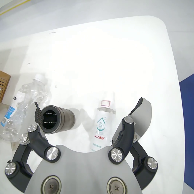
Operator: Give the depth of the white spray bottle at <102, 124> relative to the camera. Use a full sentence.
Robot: The estimated depth of the white spray bottle at <102, 124> from the camera is 6.6 inches.
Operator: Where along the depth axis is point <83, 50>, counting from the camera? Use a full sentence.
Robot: From where the picture was taken, point <83, 50> is about 10.3 inches away.
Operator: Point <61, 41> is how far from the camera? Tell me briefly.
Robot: Along the camera's viewing axis, point <61, 41> is 11.1 inches out.
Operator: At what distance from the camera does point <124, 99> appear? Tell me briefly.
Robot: The camera depth at point <124, 99> is 8.3 inches.
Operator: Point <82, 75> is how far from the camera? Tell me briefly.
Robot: By my estimate, point <82, 75> is 9.5 inches from the camera.
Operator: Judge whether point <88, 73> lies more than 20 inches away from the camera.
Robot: No
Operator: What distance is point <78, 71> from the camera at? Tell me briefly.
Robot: Point <78, 71> lies at roughly 9.7 inches from the camera.
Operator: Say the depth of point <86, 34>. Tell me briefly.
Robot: In camera coordinates, point <86, 34> has a depth of 10.7 inches.
